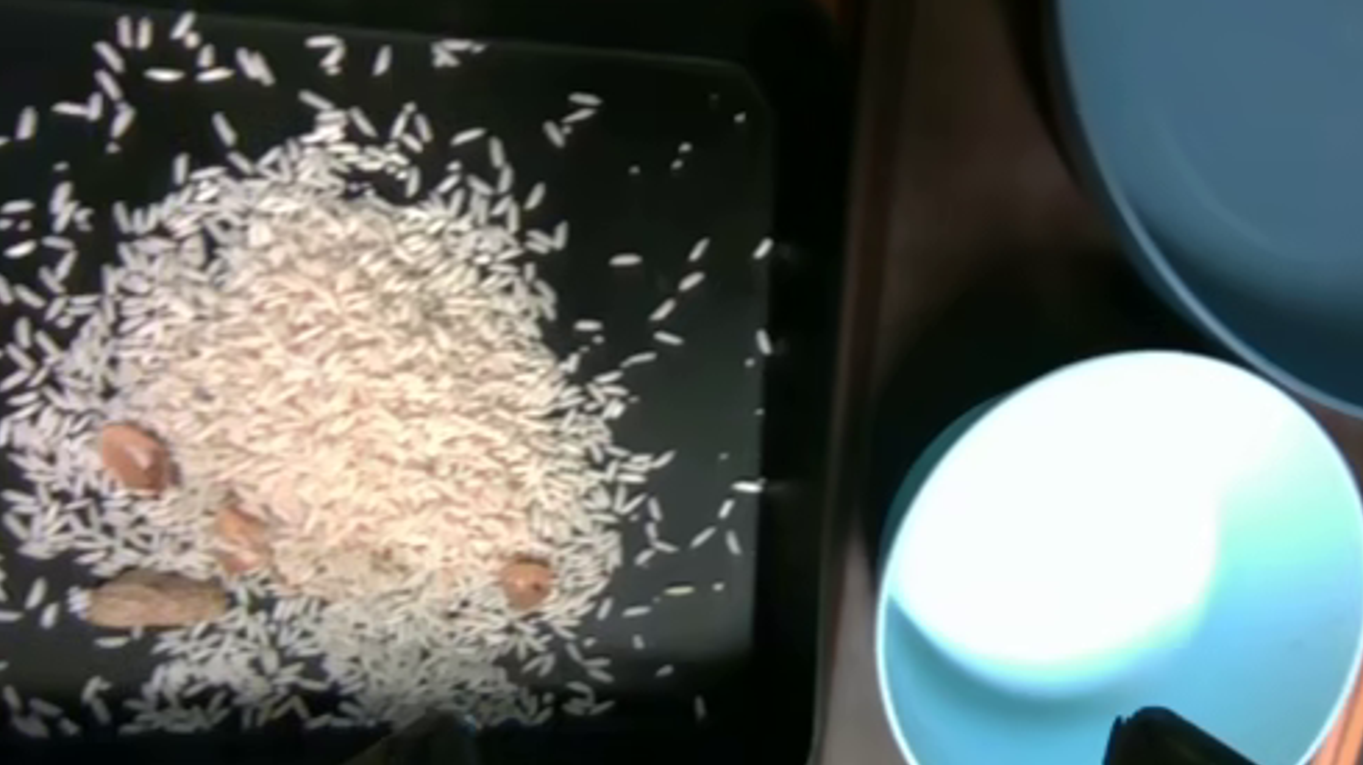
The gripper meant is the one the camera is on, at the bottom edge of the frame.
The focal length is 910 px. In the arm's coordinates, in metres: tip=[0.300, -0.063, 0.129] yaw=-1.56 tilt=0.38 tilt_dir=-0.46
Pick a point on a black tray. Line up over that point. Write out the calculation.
Black tray: at (788, 493)
Where the gripper would land: (688, 508)
Offset right in the picture: about 0.024 m
Offset up in the picture: about 0.005 m
Picture right, in the arm's axes = (cos(yaw), sin(yaw)) = (cos(-1.56), sin(-1.56)) = (0.011, -1.000)
Picture up, in the arm's axes = (-sin(yaw), cos(yaw)) = (1.000, 0.011)
Move = offset right * picture right + offset up * picture up = 0.024 * (0.011, -1.000) + 0.005 * (1.000, 0.011) = (0.005, -0.024) m
New position = tip + move = (0.300, -0.063) + (0.005, -0.024) = (0.305, -0.087) m
Length of the move = sqrt(0.005^2 + (-0.024)^2) = 0.025 m
Already lined up (within 0.02 m)? 0.025 >= 0.02, so no
